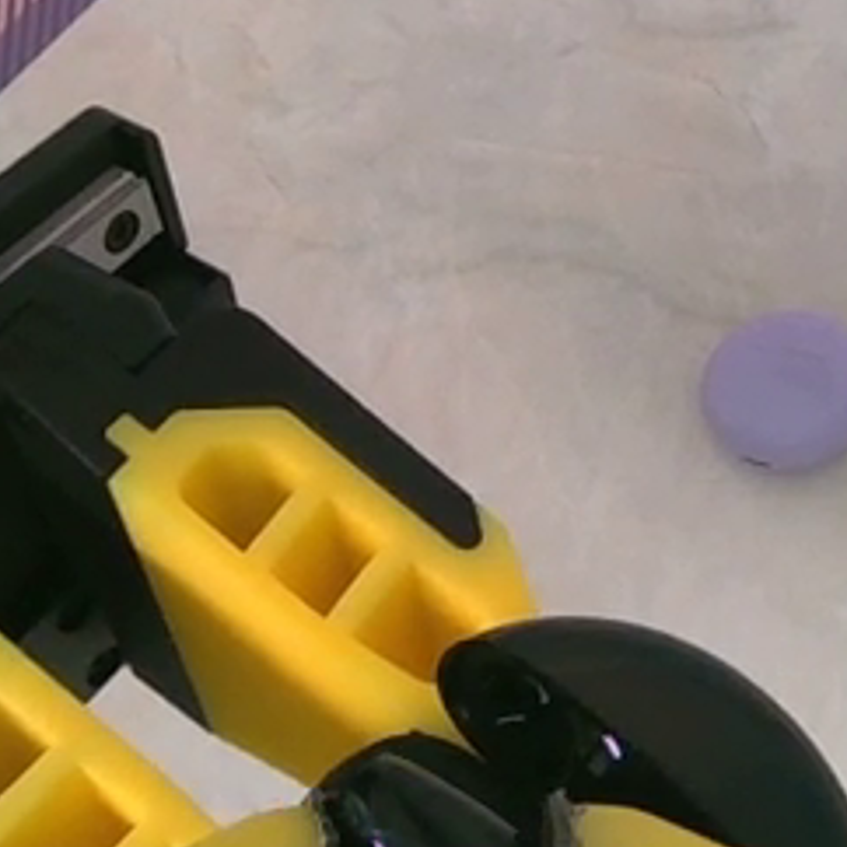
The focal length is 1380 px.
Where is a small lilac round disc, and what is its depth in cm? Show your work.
Location: (789, 386)
Edge pixels: (789, 313), (789, 470)
Size in the image = 470 - 313 = 157 px
Physical size: about 4.8 cm
Depth = focal length * physical size / size in the image = 1380 * 4.8 / 157 = 42.2 cm
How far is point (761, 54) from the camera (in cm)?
49.2
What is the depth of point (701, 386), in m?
0.43
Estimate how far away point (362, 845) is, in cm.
8.5
